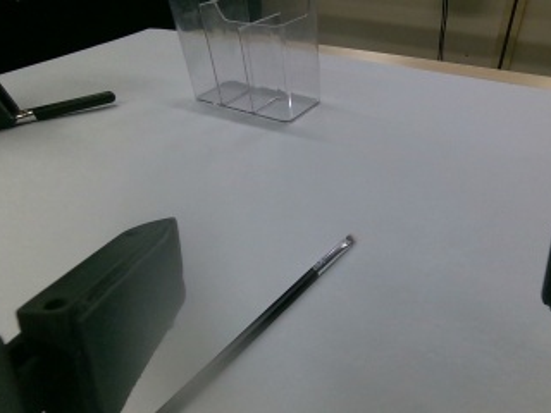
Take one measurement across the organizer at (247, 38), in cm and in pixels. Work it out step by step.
Actual size ≈ 13.1 cm
Opposite edges: (186, 61), (317, 61)
Size in pixels = 317 - 186 = 131 px
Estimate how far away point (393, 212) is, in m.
0.243
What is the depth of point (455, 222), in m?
0.233
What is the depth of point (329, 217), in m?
0.241
